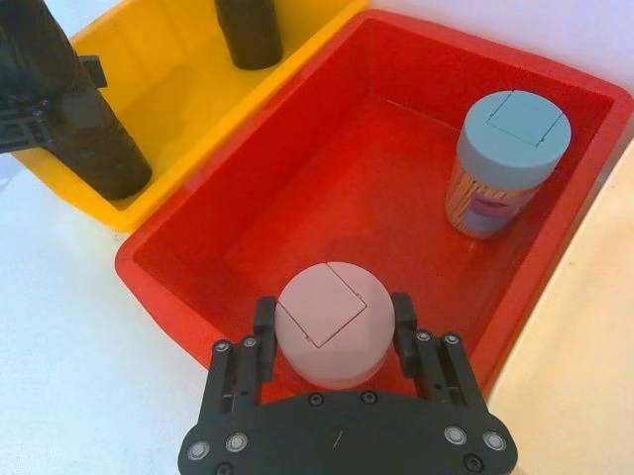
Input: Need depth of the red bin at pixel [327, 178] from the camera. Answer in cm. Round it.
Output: It's roughly 29 cm from the lens.
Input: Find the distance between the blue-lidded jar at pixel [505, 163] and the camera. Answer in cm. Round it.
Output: Its depth is about 18 cm.
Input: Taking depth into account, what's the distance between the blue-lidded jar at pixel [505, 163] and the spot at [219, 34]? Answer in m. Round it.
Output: My estimate is 0.31 m.
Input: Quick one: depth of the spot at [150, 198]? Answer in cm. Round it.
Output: Estimated at 21 cm.
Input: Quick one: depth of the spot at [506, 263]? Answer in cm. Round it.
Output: Estimated at 23 cm.
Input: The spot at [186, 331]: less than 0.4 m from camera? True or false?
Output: true
